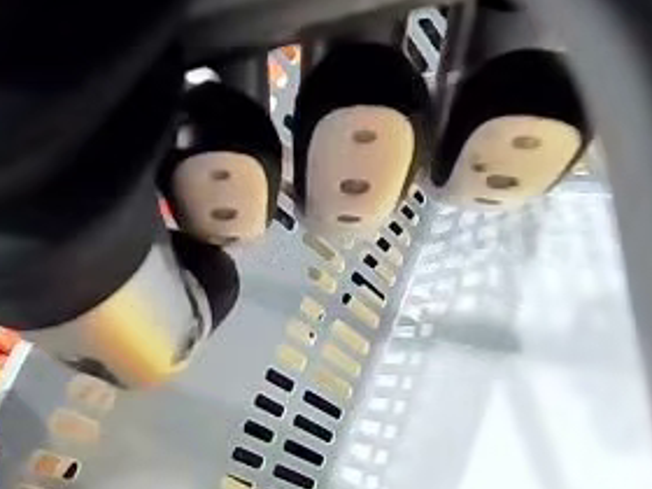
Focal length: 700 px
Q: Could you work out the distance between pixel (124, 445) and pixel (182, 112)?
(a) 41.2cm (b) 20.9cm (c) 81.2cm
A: b
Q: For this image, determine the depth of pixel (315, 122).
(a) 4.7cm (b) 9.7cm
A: b
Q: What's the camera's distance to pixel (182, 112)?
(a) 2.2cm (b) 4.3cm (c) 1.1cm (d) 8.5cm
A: d
